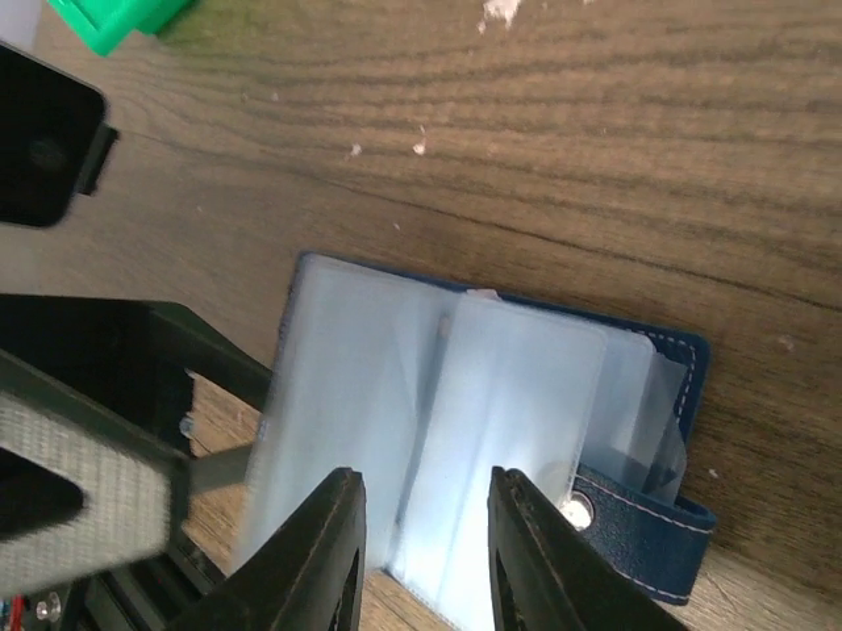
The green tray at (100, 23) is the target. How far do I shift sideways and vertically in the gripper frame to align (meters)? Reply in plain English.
To center the green tray at (100, 23) on the tool axis, the gripper moves 0.186 meters left and 0.100 meters up.
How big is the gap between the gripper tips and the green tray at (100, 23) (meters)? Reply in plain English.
Measured at the fingertips, my distance to the green tray is 0.333 meters.
